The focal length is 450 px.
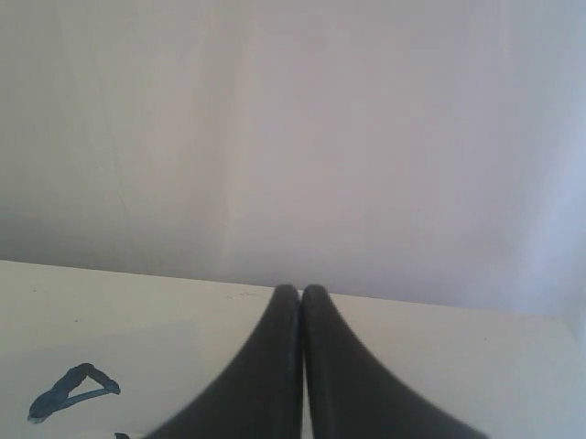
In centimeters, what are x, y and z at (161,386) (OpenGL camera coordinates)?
(-16.2, -23.3, -56.6)

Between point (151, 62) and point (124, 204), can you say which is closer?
point (151, 62)

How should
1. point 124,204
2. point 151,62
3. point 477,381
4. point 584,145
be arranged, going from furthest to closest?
point 124,204, point 151,62, point 584,145, point 477,381

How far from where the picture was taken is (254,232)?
0.811 m

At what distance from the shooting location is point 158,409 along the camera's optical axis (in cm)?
53.4

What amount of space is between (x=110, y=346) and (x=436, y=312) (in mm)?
481

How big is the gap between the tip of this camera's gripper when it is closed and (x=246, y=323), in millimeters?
581

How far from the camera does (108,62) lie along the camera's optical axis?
0.743 meters

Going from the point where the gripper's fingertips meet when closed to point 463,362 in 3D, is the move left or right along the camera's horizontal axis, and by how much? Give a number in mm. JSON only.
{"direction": "right", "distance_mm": 227}

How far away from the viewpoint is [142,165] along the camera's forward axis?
2.652 feet

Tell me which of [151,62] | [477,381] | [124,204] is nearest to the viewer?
[477,381]

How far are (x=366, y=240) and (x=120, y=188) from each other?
1.507 ft

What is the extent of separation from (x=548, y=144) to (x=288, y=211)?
404 millimetres

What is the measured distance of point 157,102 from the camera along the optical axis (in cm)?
75.2

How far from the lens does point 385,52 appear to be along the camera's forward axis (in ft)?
2.098

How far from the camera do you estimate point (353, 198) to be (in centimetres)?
74.1

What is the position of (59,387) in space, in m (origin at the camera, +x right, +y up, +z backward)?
(-0.287, -0.232, -0.563)

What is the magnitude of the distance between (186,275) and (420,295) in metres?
0.442

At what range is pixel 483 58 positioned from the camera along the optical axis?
2.025 feet

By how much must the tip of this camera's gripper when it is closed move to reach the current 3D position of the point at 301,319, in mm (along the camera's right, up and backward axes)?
(1, 8, 24)

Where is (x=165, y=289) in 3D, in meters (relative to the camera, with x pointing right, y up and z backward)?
(-0.212, -0.151, -0.759)

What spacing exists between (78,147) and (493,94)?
69.6 centimetres

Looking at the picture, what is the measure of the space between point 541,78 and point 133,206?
27.47 inches

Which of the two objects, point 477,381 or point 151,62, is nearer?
point 477,381

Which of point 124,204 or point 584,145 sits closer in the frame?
point 584,145

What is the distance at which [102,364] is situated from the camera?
0.601m

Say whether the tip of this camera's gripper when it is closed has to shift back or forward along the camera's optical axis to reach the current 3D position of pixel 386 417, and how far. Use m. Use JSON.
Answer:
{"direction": "back", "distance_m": 0.058}
